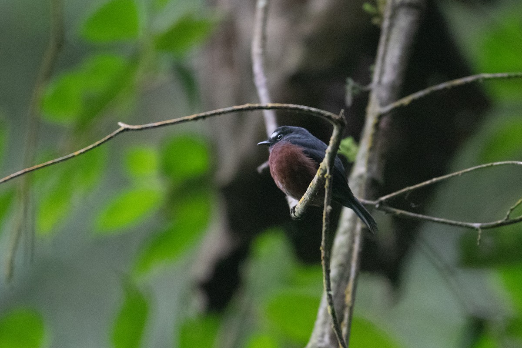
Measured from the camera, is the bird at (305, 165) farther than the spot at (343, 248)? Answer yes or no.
no
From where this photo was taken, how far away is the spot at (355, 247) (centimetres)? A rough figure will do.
approximately 75 cm
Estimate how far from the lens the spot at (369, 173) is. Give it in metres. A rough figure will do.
approximately 0.79 m
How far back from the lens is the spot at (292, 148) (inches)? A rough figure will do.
approximately 23 in
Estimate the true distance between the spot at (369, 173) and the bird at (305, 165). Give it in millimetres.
approximately 217 mm
